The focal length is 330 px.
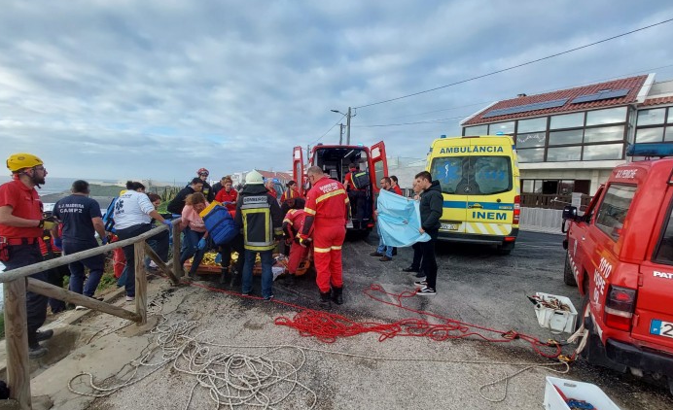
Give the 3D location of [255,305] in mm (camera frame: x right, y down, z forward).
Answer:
(-1040, 1284, 4092)

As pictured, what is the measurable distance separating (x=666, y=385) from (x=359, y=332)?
254cm

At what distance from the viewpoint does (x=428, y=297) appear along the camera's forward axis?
15.1 feet

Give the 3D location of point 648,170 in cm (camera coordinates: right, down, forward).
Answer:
(229, -25, 250)

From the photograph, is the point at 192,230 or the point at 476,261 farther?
the point at 476,261

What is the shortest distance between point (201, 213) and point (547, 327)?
4.43 meters

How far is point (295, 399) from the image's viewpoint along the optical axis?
2.41 m

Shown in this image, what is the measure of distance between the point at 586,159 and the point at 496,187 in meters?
13.4

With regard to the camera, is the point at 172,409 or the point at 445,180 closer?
the point at 172,409

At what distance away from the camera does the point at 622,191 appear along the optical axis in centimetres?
300

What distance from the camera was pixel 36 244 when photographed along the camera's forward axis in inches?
122

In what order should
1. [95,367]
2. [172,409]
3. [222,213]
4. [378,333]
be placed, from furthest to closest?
1. [222,213]
2. [378,333]
3. [95,367]
4. [172,409]

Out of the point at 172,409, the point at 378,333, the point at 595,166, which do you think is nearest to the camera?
the point at 172,409

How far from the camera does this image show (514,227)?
251 inches

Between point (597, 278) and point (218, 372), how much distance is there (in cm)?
325

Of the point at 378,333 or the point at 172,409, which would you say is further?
the point at 378,333

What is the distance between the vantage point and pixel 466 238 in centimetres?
658

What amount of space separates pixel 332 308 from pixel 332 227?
1.04m

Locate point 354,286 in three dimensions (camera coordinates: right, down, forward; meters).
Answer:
(0.27, 1.26, 5.02)

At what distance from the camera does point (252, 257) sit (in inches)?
170

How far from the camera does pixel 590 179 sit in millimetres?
16612

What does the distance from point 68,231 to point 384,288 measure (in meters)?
4.26

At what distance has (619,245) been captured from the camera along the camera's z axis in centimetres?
245
